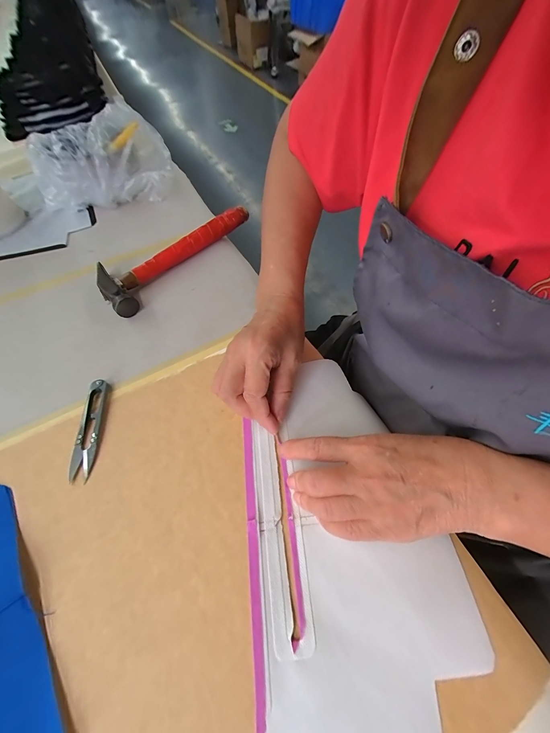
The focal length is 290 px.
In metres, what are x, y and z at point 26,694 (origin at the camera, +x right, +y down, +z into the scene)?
(-0.171, 0.225, 0.199)

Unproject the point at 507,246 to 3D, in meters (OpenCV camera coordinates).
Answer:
(0.125, -0.065, 0.155)

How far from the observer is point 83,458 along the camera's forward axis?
0.919 feet

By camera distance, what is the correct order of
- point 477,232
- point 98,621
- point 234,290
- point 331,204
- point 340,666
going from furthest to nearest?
point 234,290, point 331,204, point 98,621, point 340,666, point 477,232

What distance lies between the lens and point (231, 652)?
0.209 meters

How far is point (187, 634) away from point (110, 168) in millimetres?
586

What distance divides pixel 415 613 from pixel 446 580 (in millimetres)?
34

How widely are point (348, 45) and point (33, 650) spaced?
50.6cm

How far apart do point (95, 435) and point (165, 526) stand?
0.385 feet

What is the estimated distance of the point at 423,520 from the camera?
199 millimetres

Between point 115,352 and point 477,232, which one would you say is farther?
point 115,352

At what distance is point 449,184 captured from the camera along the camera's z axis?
0.182 metres

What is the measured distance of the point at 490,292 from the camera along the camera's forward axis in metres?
0.155

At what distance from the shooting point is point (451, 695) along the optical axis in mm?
190

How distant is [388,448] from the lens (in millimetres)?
214

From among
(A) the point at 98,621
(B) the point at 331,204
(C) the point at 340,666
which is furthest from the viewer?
(B) the point at 331,204

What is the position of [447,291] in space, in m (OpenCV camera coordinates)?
(0.106, -0.046, 0.178)

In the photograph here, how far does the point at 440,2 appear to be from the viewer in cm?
16.1

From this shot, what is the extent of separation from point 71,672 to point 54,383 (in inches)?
10.26

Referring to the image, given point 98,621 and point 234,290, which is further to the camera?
point 234,290

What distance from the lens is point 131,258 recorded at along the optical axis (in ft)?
1.389

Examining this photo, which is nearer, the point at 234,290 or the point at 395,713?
the point at 395,713

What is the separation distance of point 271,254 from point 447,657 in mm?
369
